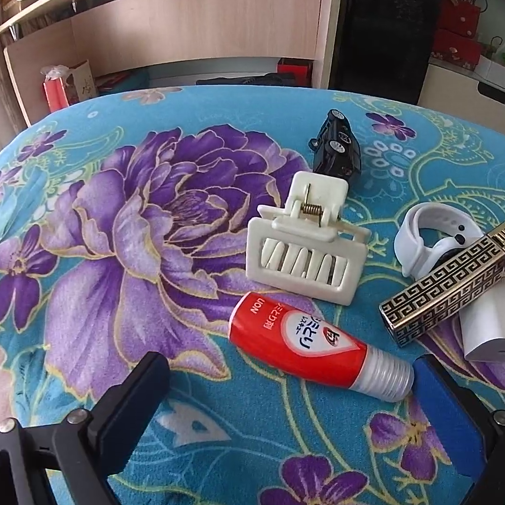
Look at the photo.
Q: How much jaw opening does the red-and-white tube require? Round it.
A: 2 cm
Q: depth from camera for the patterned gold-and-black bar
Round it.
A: 11 cm
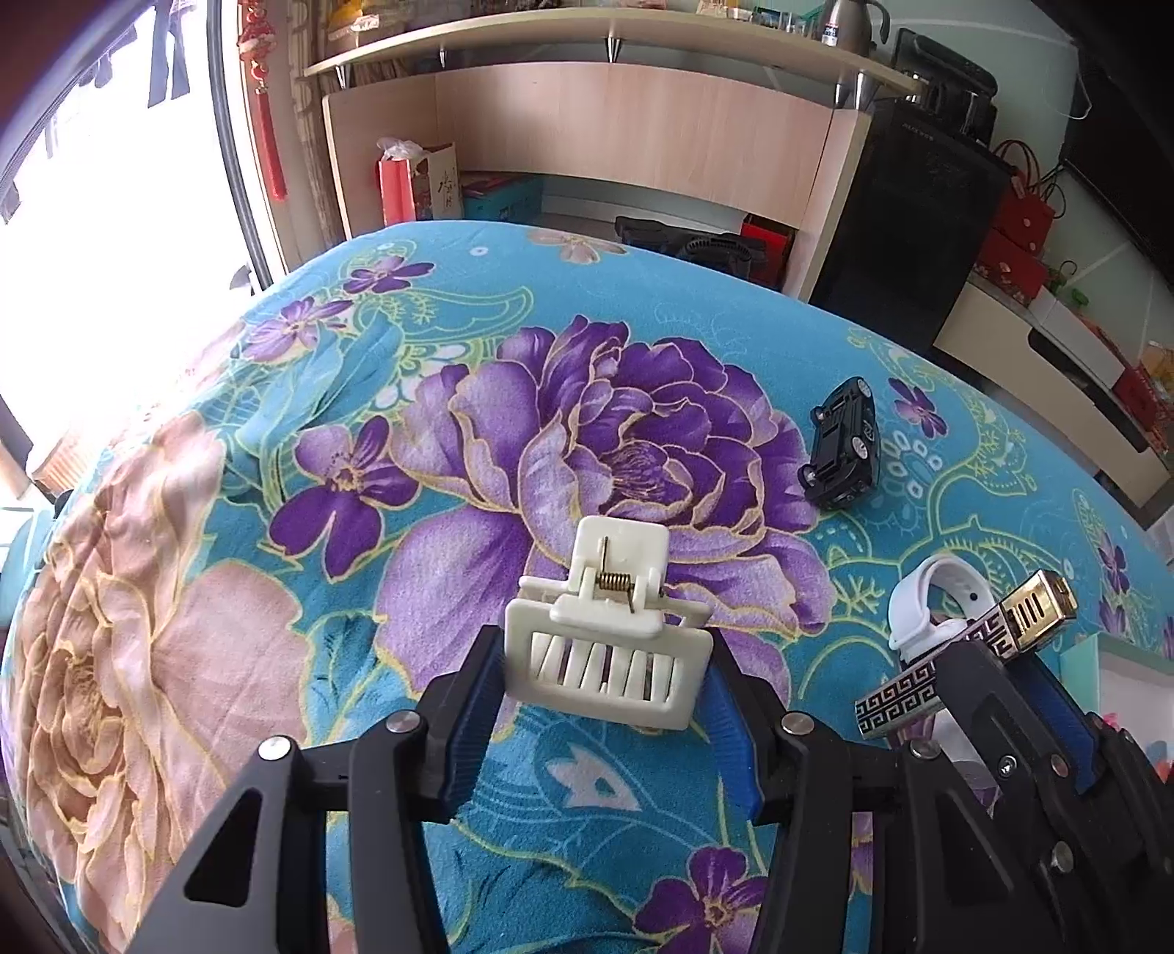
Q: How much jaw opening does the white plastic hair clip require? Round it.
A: 5 cm
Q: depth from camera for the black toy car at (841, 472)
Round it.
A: 16 cm
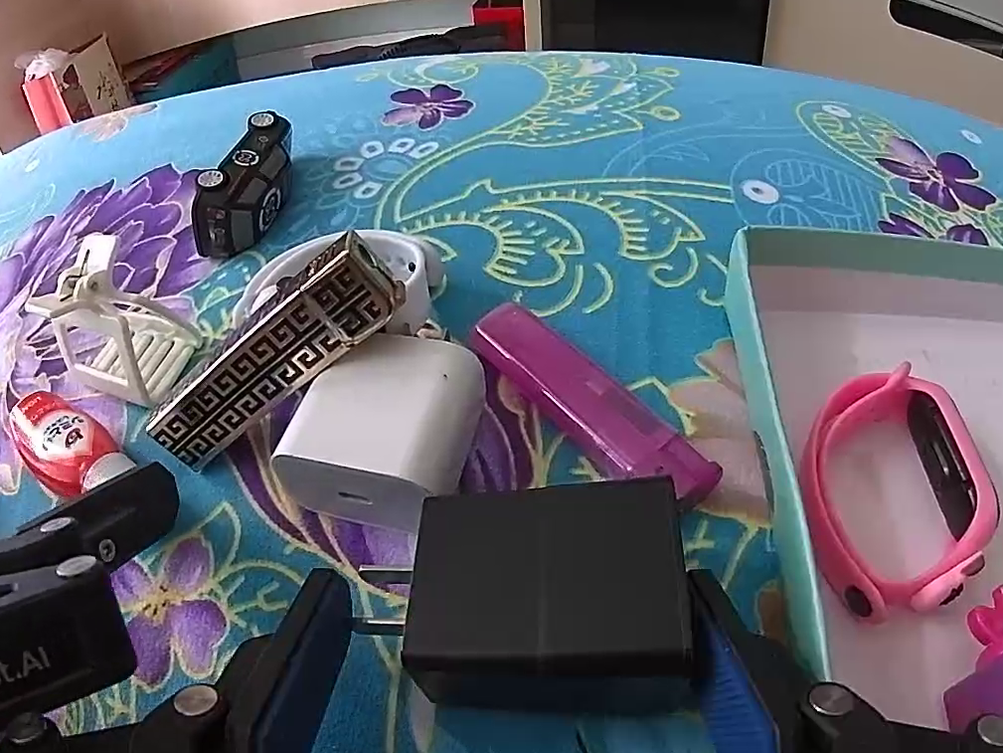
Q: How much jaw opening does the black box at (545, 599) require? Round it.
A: 5 cm
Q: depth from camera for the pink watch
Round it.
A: 13 cm
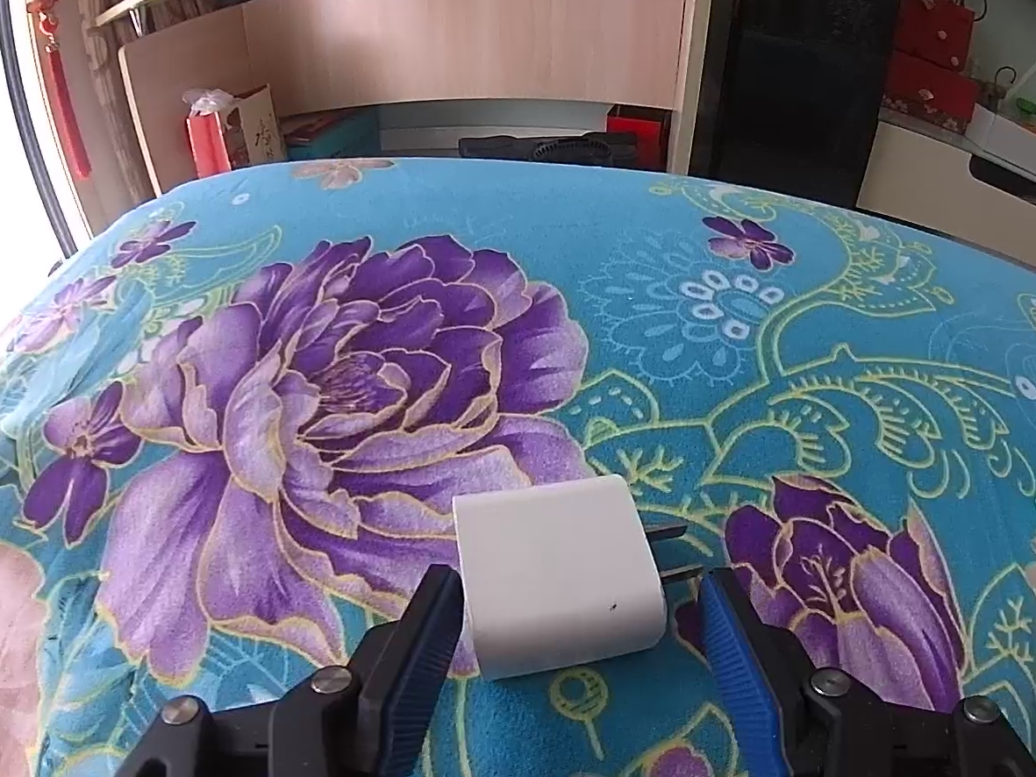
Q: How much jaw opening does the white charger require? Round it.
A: 4 cm
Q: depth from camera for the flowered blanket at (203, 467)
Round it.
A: 15 cm
